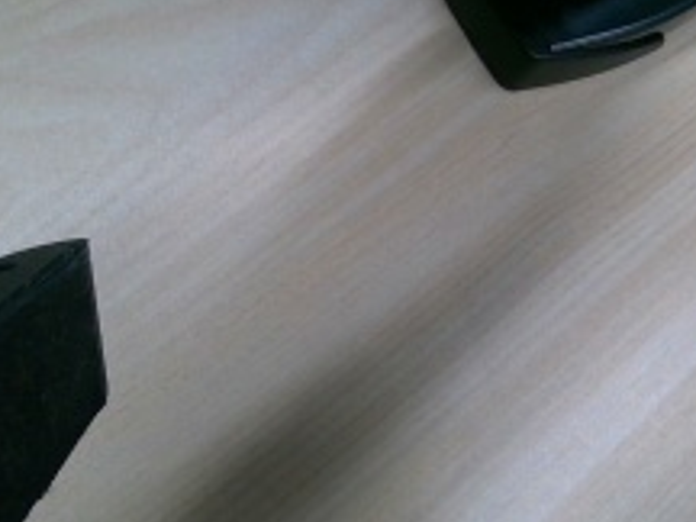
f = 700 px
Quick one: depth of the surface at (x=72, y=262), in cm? 8.6 cm
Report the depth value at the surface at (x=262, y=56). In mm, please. 170 mm
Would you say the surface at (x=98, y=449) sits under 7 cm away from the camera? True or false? False
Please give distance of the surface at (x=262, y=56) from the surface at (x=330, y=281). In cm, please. 5.8 cm
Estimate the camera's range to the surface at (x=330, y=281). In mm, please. 157 mm
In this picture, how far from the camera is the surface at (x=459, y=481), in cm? 14.8 cm
